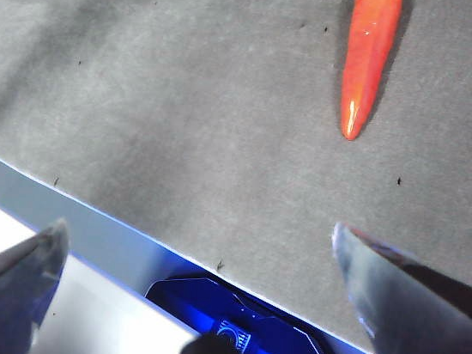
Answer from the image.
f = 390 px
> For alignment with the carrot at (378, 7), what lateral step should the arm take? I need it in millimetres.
right: 148
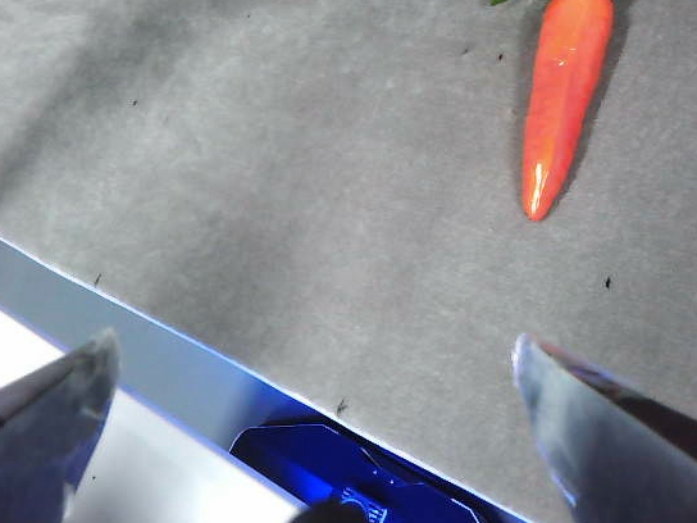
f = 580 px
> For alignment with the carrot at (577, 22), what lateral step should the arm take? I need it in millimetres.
right: 147
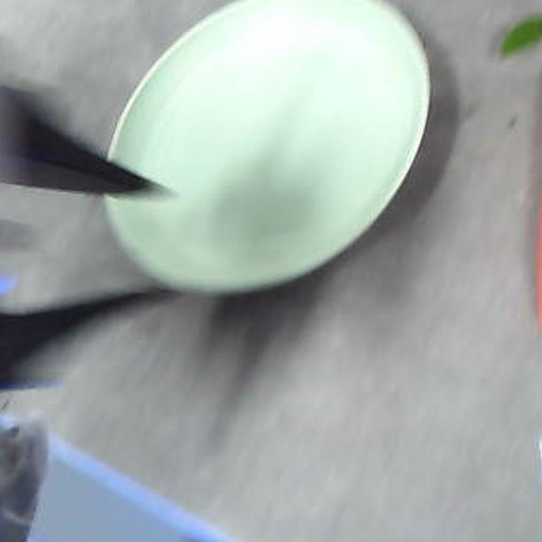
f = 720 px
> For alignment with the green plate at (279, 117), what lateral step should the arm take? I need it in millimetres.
left: 13
